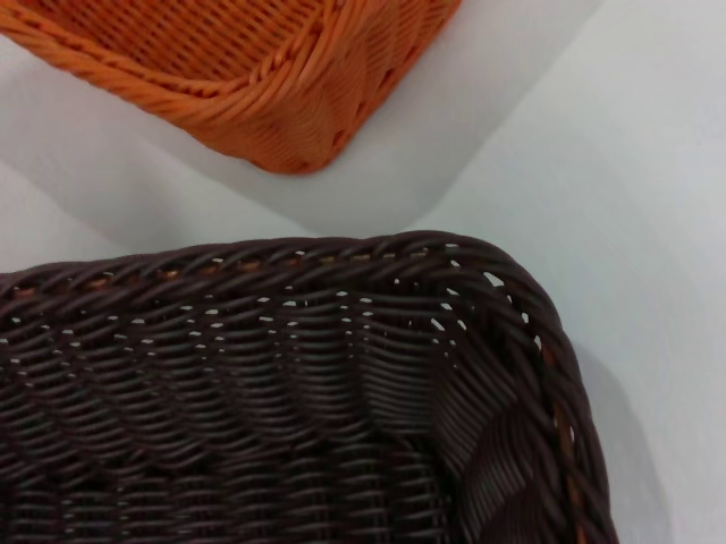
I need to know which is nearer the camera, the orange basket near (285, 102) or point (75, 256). the orange basket near (285, 102)
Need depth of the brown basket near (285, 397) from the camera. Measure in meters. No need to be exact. 0.24m
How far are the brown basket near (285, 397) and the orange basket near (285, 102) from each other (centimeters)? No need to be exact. 10cm
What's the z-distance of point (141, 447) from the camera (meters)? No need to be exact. 0.26m
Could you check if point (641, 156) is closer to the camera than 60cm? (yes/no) yes
